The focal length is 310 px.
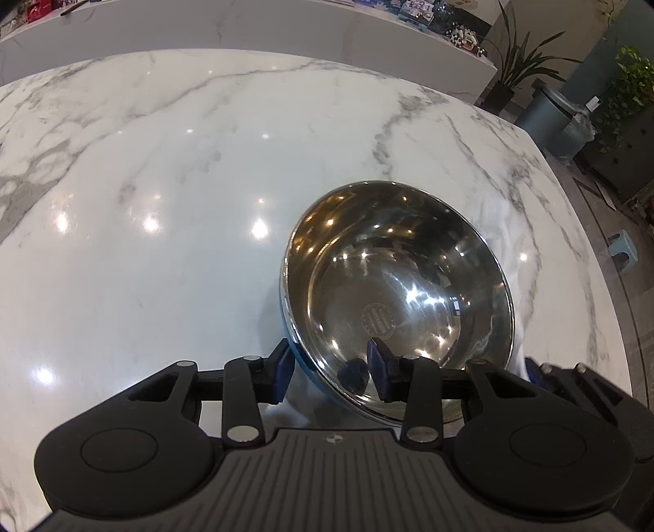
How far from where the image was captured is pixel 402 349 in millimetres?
172

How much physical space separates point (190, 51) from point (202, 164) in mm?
246

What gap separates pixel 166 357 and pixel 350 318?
10.9 cm

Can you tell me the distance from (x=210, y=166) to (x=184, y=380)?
0.193 m

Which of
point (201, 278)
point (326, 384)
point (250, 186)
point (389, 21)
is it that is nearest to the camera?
point (326, 384)

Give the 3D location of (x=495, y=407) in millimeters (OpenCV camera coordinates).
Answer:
(40, 34, 63)

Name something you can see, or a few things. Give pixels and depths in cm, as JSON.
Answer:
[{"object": "bowl", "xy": [400, 294], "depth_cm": 17.7}]

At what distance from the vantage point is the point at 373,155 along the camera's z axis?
0.934ft

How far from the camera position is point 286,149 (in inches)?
9.99

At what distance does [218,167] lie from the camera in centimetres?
22.4

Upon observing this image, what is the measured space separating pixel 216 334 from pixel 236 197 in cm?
10.5

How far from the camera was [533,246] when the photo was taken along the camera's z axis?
12.11 inches

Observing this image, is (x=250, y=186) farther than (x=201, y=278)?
Yes

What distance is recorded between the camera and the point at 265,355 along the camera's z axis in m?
0.173

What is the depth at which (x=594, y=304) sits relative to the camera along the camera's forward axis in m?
0.313

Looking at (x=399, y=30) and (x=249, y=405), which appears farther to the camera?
(x=399, y=30)

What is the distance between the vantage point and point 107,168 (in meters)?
0.193

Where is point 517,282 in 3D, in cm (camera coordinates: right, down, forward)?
(18.6, 1.0, 26.9)
